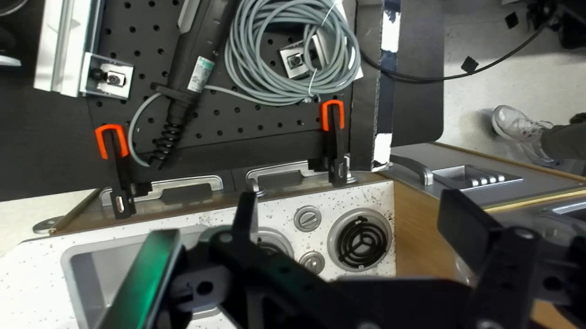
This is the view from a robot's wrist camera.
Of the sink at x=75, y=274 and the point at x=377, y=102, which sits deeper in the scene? the sink at x=75, y=274
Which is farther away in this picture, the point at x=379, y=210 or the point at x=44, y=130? the point at x=379, y=210
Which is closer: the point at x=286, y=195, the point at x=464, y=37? the point at x=286, y=195
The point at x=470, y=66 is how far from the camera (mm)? 1190 mm
